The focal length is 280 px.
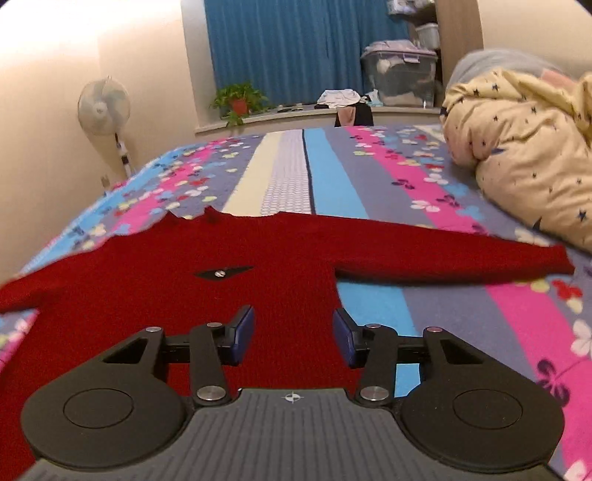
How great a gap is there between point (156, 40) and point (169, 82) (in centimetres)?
38.6

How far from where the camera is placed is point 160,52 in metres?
1.494

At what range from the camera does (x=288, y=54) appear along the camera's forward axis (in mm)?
2034

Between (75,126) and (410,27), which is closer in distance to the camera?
(75,126)

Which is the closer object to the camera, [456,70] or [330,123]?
[456,70]

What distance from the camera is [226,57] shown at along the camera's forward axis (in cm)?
205.6

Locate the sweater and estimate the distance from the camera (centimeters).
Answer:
[148, 289], 35.8 centimeters

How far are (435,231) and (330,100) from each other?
1.790 meters

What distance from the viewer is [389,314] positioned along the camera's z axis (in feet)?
0.966

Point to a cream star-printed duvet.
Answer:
(525,148)

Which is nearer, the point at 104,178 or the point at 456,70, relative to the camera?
the point at 456,70

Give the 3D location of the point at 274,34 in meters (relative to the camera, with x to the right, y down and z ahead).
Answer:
(-0.169, -1.892, 1.930)

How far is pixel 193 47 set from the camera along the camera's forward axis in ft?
5.392

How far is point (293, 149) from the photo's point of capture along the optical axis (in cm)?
102.2

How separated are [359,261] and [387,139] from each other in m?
0.925

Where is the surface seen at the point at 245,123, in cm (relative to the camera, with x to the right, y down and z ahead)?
(-34.2, -88.2, 182.4)

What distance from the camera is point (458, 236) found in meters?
0.387

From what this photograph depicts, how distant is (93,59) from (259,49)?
1.468 metres

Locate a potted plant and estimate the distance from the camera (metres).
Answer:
(241, 100), 1.891 metres

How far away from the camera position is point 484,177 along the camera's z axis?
52.7 centimetres
